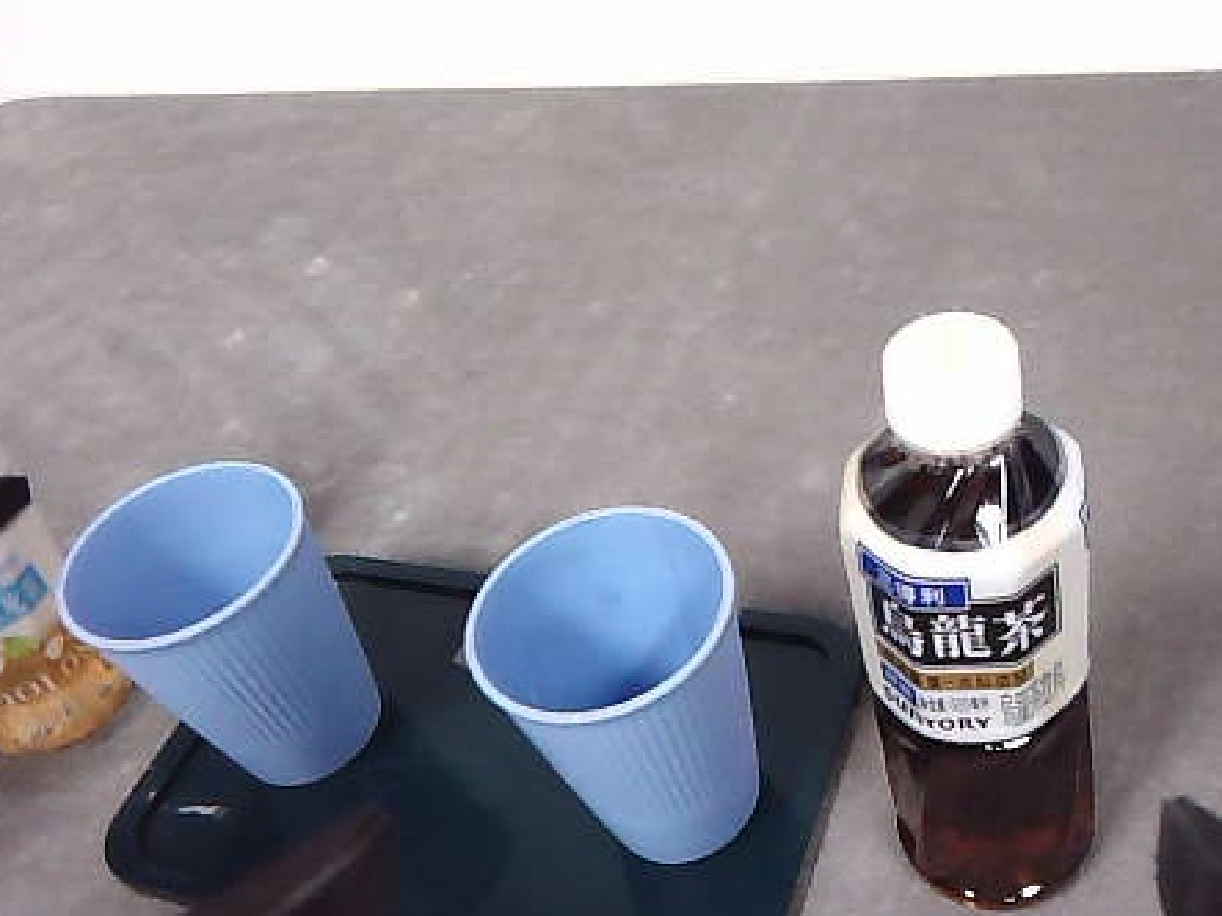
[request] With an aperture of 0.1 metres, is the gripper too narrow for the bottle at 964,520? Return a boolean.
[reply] false
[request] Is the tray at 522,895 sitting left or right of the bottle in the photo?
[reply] left
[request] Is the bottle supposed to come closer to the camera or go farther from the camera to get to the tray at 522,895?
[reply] farther
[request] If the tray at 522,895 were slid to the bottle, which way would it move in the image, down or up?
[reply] up
